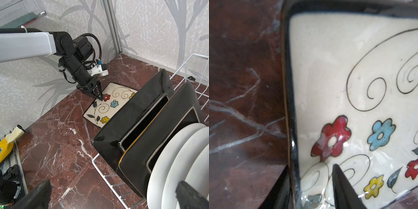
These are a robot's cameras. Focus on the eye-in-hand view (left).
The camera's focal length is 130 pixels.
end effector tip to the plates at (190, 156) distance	16.0 centimeters
